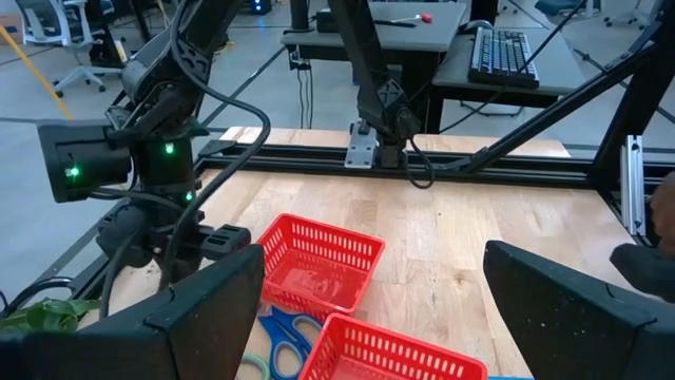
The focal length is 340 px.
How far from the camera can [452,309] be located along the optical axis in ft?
1.344

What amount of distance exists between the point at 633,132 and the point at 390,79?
380 mm

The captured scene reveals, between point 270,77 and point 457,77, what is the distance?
300.8 centimetres

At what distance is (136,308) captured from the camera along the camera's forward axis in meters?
0.066

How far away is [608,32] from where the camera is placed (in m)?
4.065

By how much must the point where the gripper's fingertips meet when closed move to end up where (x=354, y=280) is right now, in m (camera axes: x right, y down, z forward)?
(0.009, 0.095, 0.342)

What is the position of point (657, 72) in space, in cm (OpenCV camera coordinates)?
(43.4, -16.6, 46.3)

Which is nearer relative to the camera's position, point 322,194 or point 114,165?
point 114,165

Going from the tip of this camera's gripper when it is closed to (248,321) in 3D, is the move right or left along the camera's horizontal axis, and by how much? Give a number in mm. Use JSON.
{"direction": "left", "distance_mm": 35}

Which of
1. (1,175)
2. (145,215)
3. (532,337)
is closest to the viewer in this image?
(532,337)

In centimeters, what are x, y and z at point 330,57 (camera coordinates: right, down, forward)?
(-2.7, -37.5, 94.0)

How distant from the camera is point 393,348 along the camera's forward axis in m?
0.332

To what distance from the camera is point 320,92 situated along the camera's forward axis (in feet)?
10.321

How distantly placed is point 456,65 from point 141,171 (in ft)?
2.735

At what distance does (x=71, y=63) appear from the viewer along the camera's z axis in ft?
12.887

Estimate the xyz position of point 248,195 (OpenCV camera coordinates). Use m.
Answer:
(-0.163, 0.004, 0.607)

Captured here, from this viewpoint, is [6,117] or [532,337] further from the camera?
[6,117]

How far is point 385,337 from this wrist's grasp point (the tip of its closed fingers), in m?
0.252

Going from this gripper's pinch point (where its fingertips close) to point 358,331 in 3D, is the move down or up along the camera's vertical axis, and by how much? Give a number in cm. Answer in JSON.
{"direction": "down", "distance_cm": 11.9}

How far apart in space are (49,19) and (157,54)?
4.189 meters

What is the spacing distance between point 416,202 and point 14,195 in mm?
2613

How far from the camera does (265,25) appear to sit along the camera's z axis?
5.184m

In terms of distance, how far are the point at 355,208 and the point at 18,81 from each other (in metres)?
4.950

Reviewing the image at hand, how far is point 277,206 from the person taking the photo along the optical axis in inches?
22.83

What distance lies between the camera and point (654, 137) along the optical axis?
7.675ft

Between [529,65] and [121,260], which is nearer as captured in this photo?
[121,260]

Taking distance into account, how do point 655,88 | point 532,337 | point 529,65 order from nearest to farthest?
point 532,337 → point 655,88 → point 529,65
